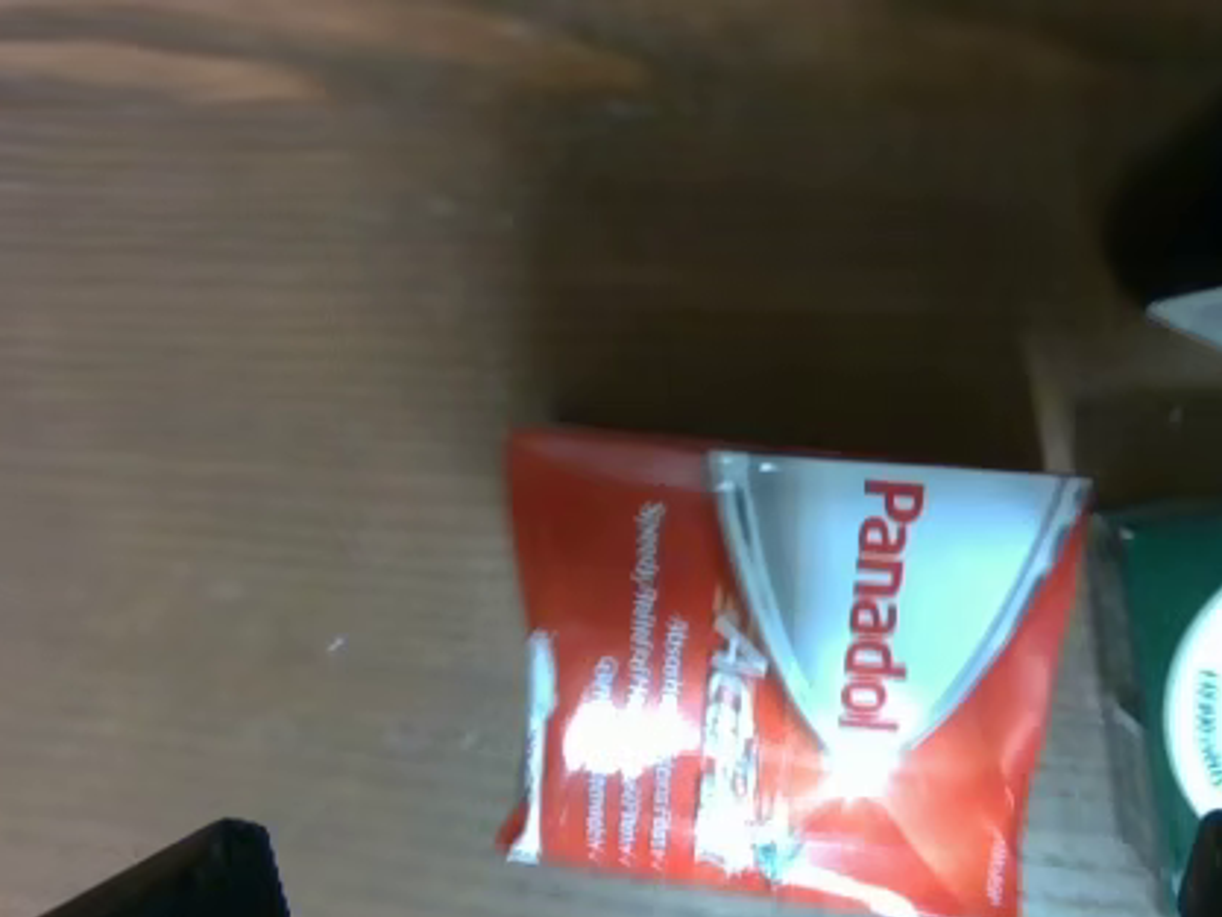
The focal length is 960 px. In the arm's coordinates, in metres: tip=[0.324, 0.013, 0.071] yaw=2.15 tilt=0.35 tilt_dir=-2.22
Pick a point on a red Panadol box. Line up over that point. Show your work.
Red Panadol box: at (795, 610)
Going straight down, the gripper lands at: (739, 717)
Offset right in the picture ≈ 0.008 m
Offset up in the picture ≈ 0.016 m
Picture right, in the arm's axes = (cos(yaw), sin(yaw)) = (cos(2.15), sin(2.15)) = (-0.547, 0.837)
Picture up, in the arm's axes = (-sin(yaw), cos(yaw)) = (-0.837, -0.547)
Move = offset right × picture right + offset up × picture up = 0.008 × (-0.547, 0.837) + 0.016 × (-0.837, -0.547) = (-0.018, -0.002) m
New position = tip + move = (0.324, 0.013) + (-0.018, -0.002) = (0.306, 0.011) m
Length of the move = √((-0.018)² + (-0.002)²) = 0.018 m
Lined up already (within 0.02 m)? 0.018 < 0.02, so yes
